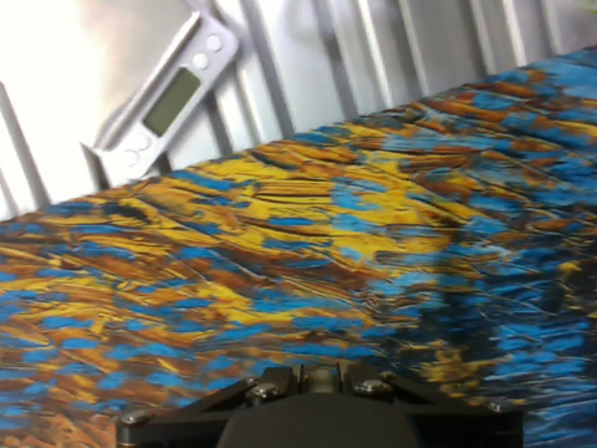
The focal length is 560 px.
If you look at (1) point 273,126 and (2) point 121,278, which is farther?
(2) point 121,278

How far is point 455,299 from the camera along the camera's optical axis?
347mm

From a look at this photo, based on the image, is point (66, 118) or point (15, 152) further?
point (15, 152)

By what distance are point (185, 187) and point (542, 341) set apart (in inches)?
9.54

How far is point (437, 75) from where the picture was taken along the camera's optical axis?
0.32m

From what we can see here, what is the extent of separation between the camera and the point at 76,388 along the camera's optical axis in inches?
14.98

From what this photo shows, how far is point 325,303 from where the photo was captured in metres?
0.35

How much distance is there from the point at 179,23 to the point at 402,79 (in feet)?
0.42

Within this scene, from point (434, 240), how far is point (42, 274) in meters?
0.25

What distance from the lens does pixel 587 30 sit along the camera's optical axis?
0.31 metres

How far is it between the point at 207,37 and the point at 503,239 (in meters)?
0.21

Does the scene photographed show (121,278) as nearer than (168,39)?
No

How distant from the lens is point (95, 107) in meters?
0.33

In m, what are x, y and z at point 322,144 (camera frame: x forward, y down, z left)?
(0.334, -0.047, -0.015)

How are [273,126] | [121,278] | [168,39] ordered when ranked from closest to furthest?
1. [168,39]
2. [273,126]
3. [121,278]

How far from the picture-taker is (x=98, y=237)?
0.36 meters

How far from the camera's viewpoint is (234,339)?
365 millimetres

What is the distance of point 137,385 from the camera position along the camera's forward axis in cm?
37.6

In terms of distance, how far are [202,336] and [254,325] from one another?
3.5 cm

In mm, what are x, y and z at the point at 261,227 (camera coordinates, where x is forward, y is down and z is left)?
(348, 2, 23)

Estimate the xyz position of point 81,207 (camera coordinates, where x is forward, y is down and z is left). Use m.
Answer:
(0.353, -0.010, 0.132)

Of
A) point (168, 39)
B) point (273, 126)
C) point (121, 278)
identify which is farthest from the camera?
point (121, 278)

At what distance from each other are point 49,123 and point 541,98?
0.955 feet
